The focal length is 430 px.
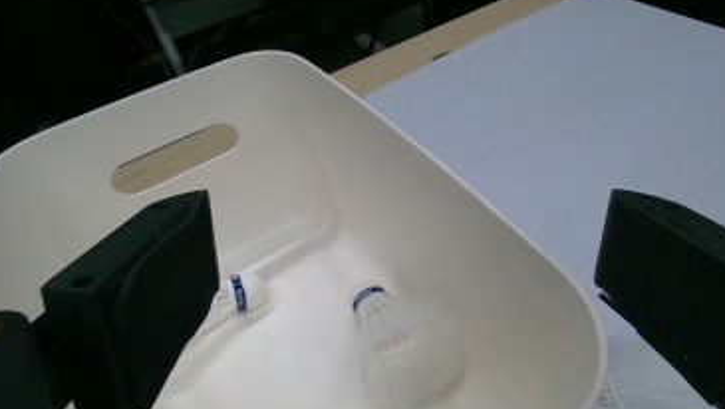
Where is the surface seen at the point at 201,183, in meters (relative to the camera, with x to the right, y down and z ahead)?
(-0.111, -0.014, 0.301)

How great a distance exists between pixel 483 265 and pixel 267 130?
0.184 meters

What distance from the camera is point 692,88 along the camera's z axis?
0.428 m

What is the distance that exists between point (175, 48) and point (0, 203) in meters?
1.520

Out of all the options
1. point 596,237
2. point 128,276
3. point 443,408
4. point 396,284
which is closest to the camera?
point 128,276

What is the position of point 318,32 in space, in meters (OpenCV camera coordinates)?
(-0.119, -0.470, 1.182)

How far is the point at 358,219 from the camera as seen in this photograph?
12.03 inches

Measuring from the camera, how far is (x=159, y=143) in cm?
27.2

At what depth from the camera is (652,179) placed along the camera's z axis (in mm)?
353

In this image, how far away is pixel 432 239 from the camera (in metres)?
0.217

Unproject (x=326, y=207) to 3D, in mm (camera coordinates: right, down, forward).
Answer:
(-28, 2, 345)

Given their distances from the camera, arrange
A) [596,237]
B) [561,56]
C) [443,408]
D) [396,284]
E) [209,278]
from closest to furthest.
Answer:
1. [209,278]
2. [443,408]
3. [396,284]
4. [596,237]
5. [561,56]

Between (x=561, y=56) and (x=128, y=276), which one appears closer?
(x=128, y=276)

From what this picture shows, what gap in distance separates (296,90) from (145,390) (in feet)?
0.754

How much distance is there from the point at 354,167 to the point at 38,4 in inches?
65.72

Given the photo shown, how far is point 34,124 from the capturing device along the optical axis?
5.392 ft

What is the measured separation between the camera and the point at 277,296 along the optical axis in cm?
31.6

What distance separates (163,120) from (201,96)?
2.7 centimetres

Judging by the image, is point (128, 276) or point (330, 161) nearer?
point (128, 276)

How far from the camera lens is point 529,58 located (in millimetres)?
495

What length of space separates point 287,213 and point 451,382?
0.584ft

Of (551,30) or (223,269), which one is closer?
(223,269)

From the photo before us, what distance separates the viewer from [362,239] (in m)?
0.320
